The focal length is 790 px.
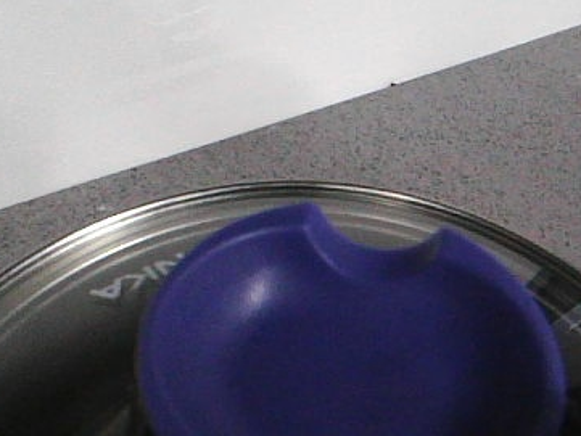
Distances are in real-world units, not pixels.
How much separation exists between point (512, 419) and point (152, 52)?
1.029 ft

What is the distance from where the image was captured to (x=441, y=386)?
4.67 inches

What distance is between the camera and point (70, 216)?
1.306 ft

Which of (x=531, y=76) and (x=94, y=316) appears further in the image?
(x=531, y=76)

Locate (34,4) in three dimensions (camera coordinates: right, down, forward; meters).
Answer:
(-0.104, -0.088, 0.341)

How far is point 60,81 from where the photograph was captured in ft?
1.22

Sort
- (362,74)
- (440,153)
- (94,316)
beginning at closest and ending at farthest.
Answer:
(94,316) < (440,153) < (362,74)

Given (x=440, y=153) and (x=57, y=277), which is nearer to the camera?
(x=57, y=277)

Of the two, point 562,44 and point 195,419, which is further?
point 562,44

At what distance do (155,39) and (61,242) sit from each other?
8.54 inches

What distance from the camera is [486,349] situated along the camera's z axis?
119 mm

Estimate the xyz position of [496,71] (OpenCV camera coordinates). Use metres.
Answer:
(0.137, -0.097, 0.518)

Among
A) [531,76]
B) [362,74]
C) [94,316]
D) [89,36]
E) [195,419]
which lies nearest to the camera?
[195,419]

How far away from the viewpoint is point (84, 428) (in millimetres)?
163

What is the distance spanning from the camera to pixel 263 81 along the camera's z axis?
1.444 feet

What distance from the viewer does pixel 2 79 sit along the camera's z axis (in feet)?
1.17

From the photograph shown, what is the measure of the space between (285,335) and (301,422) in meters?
0.01

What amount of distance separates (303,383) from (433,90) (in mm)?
403

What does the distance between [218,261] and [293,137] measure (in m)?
0.33

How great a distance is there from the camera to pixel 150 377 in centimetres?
10.9

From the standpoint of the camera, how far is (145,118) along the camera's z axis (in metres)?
0.41

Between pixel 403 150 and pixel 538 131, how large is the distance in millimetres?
91

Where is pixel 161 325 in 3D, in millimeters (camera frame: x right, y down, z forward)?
(-18, 15, 116)
